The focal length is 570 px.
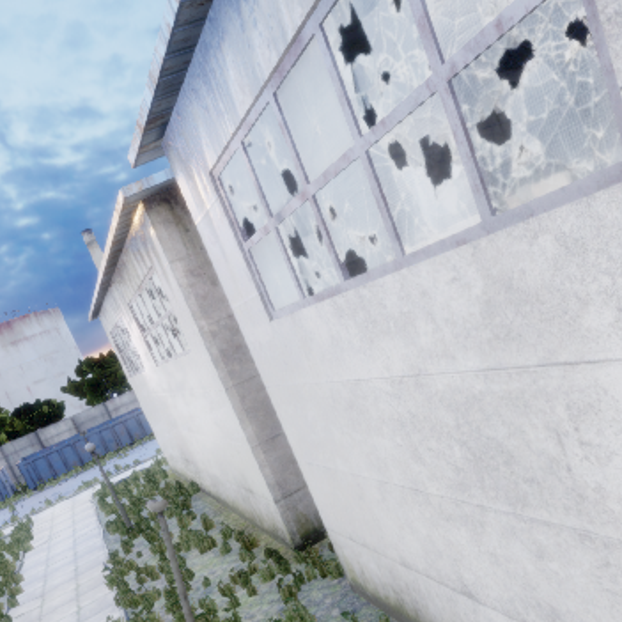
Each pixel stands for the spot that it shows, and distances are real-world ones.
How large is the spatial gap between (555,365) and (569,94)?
33.9 ft

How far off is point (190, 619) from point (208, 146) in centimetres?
621

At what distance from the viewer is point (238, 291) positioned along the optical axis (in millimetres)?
8689

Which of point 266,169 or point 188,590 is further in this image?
point 188,590

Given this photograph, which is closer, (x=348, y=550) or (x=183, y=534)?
(x=348, y=550)

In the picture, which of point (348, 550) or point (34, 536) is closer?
point (348, 550)

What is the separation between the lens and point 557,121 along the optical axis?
1243cm

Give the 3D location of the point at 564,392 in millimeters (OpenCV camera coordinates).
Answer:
(1715, 568, 3774)

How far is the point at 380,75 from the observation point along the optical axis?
10.6 metres

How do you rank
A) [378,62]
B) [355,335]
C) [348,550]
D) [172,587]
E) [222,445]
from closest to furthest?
[355,335] → [348,550] → [378,62] → [172,587] → [222,445]

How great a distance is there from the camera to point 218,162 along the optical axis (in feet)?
25.3

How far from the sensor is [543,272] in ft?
11.9

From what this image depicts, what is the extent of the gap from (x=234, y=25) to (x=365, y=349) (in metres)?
3.34

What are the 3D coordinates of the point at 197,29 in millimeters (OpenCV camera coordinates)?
(-1177, -2850, 6560)

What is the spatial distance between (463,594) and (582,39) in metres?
11.9

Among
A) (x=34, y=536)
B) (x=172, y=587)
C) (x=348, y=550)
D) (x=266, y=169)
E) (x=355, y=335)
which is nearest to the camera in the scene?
(x=355, y=335)

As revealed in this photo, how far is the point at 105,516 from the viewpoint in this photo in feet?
73.7

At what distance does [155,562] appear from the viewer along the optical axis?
14.7 meters

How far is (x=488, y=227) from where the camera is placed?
158 inches

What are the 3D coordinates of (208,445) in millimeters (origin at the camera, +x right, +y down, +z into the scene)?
(-2909, 3879, 15685)

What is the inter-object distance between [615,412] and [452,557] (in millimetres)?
3163

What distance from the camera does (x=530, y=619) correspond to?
494 cm

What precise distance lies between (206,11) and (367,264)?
4872 millimetres
